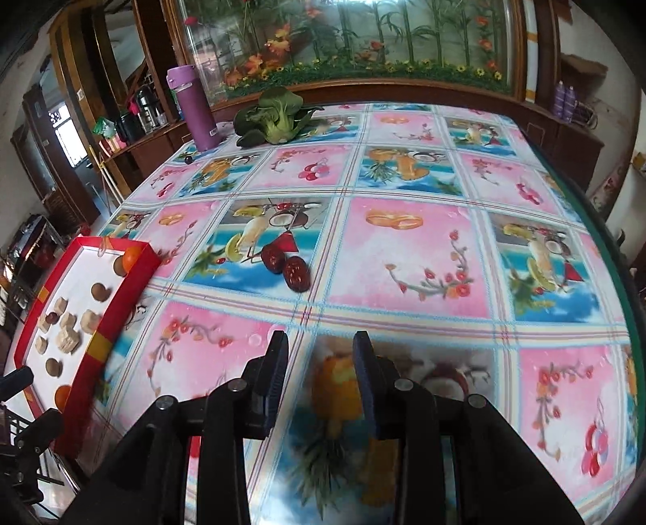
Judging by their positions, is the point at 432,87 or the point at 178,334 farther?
the point at 432,87

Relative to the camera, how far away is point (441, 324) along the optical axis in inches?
5.98

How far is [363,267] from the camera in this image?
7.62 inches

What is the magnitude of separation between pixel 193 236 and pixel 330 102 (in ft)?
3.656

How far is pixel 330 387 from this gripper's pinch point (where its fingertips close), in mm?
34

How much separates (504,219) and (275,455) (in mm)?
286

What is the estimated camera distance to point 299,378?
0.477ft

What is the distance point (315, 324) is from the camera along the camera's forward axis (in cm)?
16.8

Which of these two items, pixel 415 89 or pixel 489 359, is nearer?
pixel 489 359

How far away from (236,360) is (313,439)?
0.075m

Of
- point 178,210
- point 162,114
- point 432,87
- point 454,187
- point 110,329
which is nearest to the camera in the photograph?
point 110,329

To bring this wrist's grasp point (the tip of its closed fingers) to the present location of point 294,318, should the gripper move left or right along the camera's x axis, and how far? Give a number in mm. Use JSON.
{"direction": "left", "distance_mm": 19}

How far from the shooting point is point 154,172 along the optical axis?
1.418ft

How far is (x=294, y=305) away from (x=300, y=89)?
4.017 ft

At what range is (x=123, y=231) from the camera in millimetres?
316

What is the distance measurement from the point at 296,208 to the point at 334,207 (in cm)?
3.9

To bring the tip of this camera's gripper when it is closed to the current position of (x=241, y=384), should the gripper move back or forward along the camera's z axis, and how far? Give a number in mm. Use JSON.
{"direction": "back", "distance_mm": 51}

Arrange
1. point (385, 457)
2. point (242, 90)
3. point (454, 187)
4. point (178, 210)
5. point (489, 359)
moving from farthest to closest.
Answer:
1. point (242, 90)
2. point (178, 210)
3. point (454, 187)
4. point (489, 359)
5. point (385, 457)

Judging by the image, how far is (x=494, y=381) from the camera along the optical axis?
0.118 meters

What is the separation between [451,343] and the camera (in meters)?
0.142

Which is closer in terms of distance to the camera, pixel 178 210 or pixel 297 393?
pixel 297 393

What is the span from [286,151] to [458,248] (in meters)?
0.302

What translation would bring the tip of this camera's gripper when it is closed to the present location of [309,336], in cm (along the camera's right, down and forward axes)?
(-0.8, 0.6, 3.4)

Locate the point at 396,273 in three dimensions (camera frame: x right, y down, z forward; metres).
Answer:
(0.058, 0.000, 0.185)

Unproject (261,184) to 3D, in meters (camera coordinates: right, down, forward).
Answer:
(-0.077, -0.116, 0.305)

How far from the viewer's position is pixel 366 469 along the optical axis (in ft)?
0.337

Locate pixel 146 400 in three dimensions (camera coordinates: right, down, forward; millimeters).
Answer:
(-136, 100, 141)
